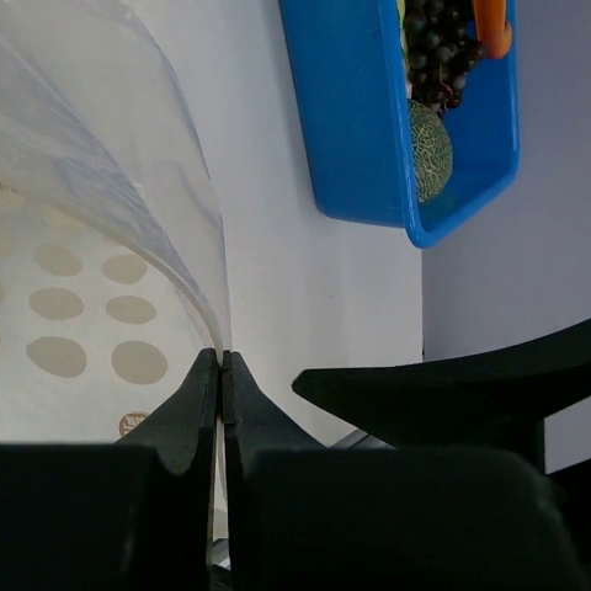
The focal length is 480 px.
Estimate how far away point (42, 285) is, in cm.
32.9
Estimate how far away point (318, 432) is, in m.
0.571
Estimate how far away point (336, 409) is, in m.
0.208
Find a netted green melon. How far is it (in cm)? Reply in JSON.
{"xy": [429, 134], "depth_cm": 44.5}
